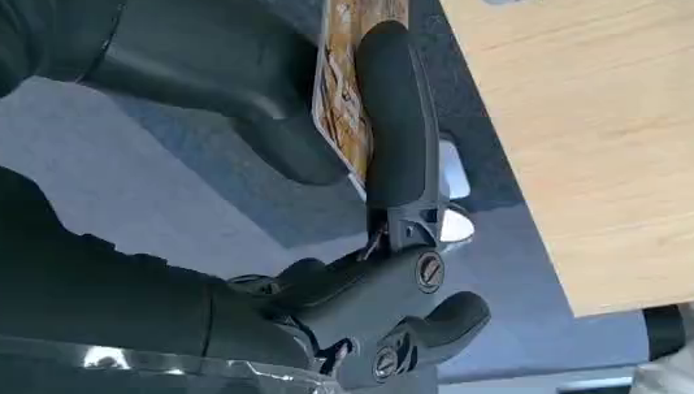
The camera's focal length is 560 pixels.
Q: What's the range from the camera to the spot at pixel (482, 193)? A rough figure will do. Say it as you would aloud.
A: seventy-two inches
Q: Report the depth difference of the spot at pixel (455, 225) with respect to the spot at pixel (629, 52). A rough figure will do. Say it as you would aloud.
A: sixty-six inches
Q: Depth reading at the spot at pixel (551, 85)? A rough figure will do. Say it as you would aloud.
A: thirteen inches
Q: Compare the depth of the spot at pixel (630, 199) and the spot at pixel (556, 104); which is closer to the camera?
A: the spot at pixel (556, 104)
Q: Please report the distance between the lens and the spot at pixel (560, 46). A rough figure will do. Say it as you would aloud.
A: twelve inches
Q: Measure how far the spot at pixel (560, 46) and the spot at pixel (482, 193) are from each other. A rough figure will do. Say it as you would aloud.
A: sixty-two inches
